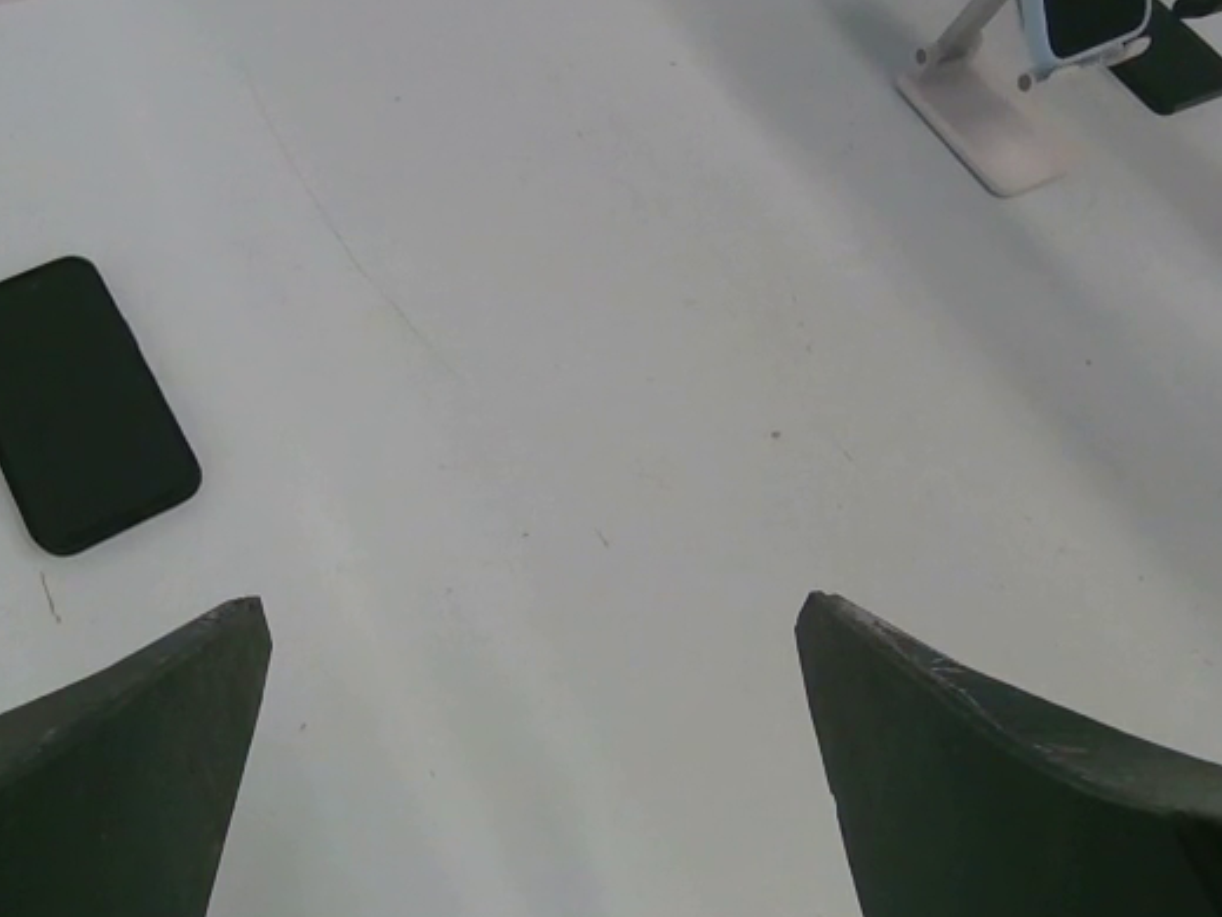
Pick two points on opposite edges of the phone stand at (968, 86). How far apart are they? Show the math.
Real size ≈ 11.2 cm
Opposite edges: (949, 24), (1002, 197)
Apparent size = √((1002 − 949)² + (197 − 24)²) = 181 px
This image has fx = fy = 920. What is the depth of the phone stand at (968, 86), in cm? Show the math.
Depth = focal length × real size ÷ apparent size = 920 × 11.2 ÷ 181 = 56.9 cm
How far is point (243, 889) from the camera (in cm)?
34.2
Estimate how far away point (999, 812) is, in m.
0.089
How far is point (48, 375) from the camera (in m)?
0.422
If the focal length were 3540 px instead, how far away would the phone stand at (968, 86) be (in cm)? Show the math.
Depth = focal length × real size ÷ apparent size = 3540 × 11.2 ÷ 181 = 219.0 cm
